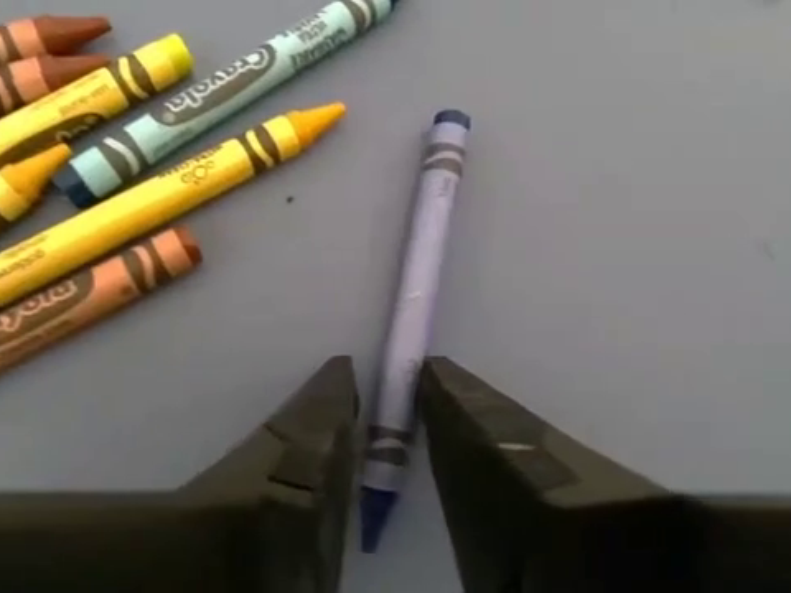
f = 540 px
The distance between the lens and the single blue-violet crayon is 109 mm.
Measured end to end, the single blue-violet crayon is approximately 92 mm.
